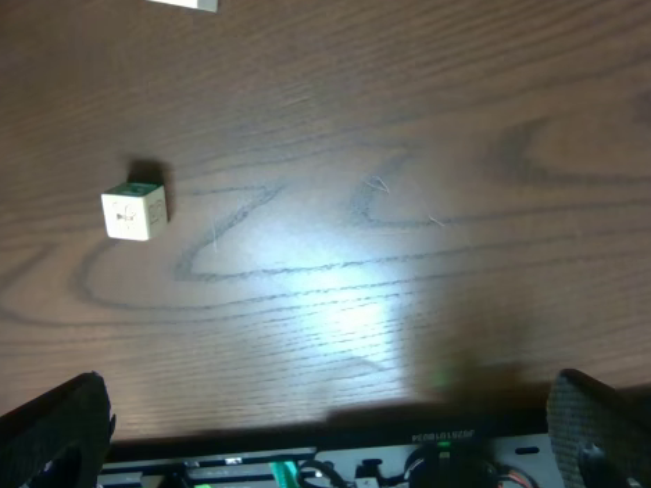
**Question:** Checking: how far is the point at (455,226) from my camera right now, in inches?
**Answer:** About 11.3 in from the camera.

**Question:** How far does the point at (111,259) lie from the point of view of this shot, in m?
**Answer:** Its depth is about 0.343 m.

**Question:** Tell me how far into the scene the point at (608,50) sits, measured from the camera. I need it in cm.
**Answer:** Depth: 23.4 cm.

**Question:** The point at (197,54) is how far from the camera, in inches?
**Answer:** It's roughly 10.7 in from the lens.

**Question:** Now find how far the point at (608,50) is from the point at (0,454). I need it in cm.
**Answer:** They're about 29.0 cm apart.

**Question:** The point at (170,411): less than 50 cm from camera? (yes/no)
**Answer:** yes

